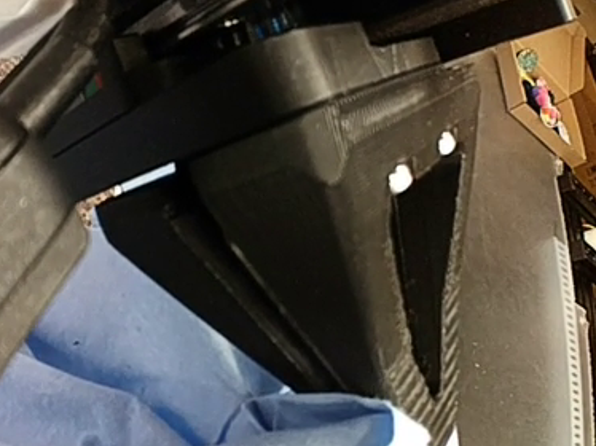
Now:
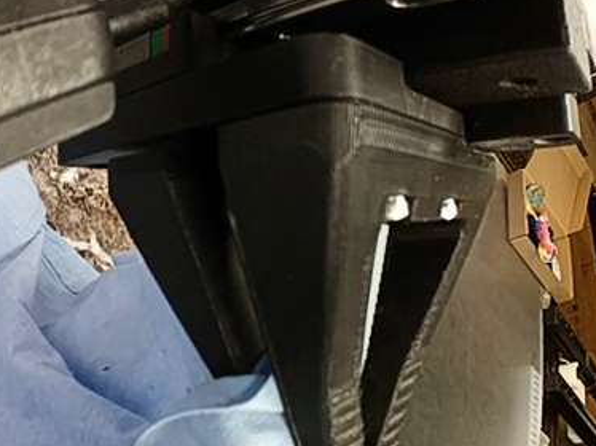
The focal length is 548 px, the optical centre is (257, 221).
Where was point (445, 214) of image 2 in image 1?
moved
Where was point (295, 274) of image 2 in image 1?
moved
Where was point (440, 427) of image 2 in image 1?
[466, 319]
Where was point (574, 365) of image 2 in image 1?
out of view
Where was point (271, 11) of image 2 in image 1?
moved
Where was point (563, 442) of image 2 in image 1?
out of view
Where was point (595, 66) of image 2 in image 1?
out of view
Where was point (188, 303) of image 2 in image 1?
moved
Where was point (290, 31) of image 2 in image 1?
moved
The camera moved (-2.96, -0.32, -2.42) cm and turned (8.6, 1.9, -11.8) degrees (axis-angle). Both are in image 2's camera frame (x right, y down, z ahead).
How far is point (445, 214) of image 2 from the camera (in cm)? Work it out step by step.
Same point in image 1: it moved, so can't triangulate
Estimated depth ≈ 9.8 cm
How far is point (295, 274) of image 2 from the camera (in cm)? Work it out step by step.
Same point in image 1: it moved, so can't triangulate
Estimated depth ≈ 7.8 cm
